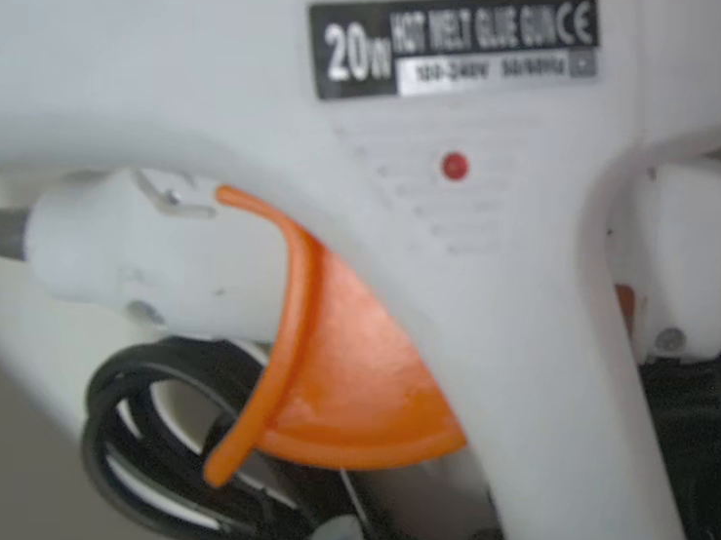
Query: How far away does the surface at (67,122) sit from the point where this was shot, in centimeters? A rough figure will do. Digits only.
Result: 7
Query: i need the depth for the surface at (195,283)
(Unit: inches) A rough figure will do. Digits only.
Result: 3
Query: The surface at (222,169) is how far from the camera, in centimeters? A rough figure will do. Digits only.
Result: 7
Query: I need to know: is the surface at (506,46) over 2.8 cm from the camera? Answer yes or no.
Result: Yes.
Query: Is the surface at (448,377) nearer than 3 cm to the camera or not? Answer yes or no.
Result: No.
